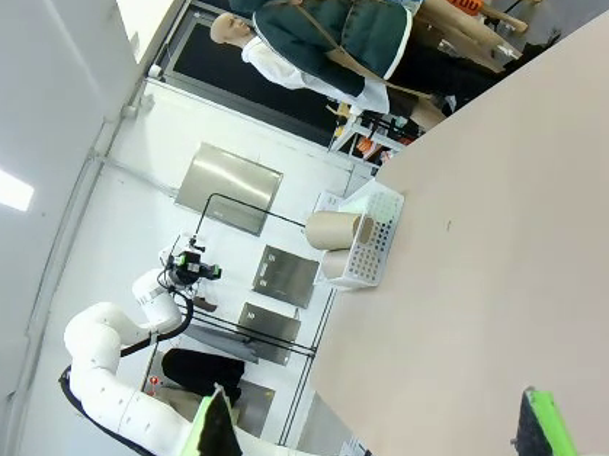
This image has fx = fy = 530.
the depth at the surface at 37,247?
Answer:
3.5 m.
Find the distance between the surface at 420,63 and the surface at 505,365.
Answer:
1.9 m.
From this vantage point, how far off is the surface at 523,93?
Answer:
0.7 m.
How do the surface at 420,63 and the surface at 103,202 compare, which is closer to the camera?
Answer:
The surface at 420,63.
Quick one: depth of the surface at 585,394?
Answer:
0.4 m.
